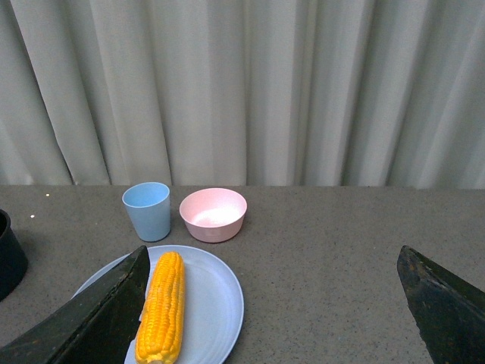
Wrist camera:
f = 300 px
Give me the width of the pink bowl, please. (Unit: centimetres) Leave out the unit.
11.3
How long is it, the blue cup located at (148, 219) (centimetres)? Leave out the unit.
10.3
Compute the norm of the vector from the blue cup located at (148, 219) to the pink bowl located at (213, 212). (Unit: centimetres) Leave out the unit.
13.6
